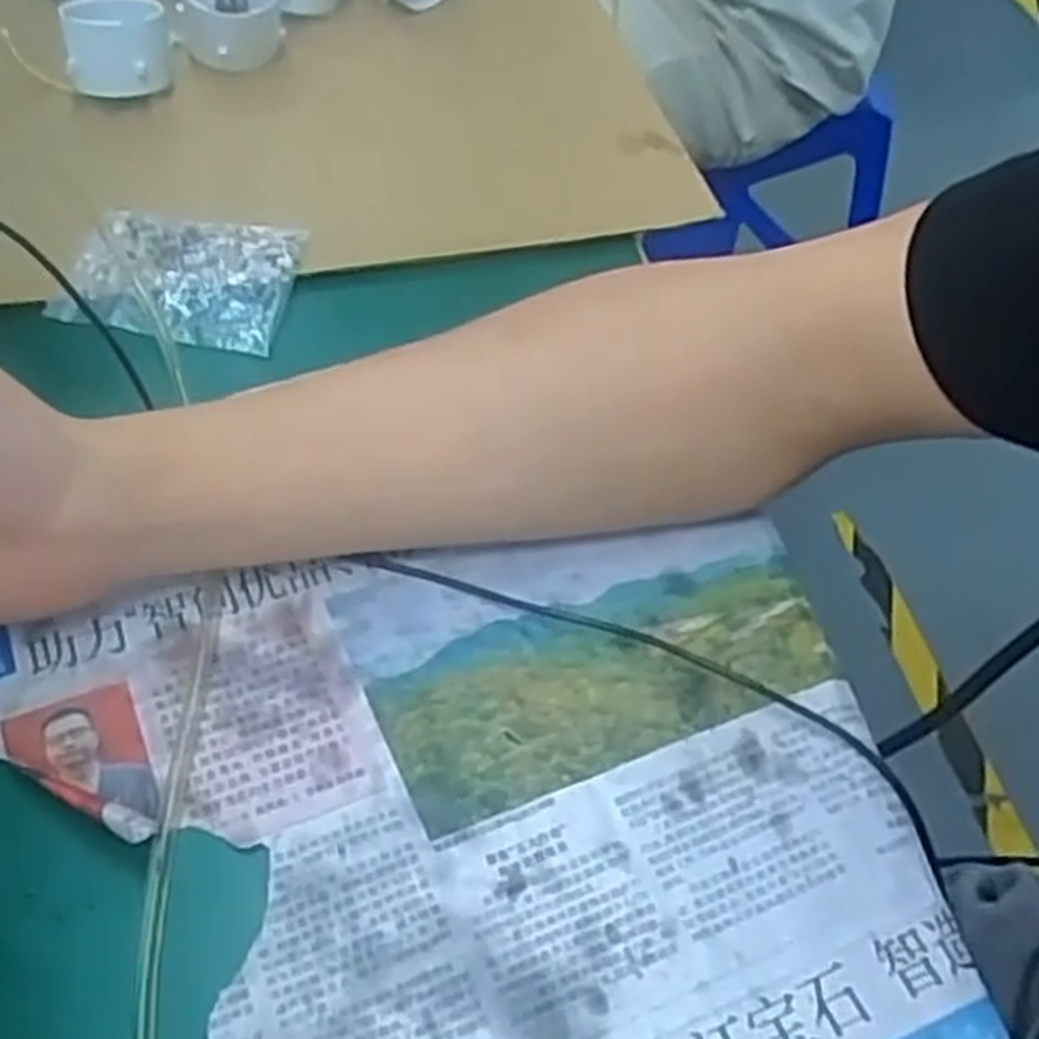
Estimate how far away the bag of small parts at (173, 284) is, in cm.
48.4
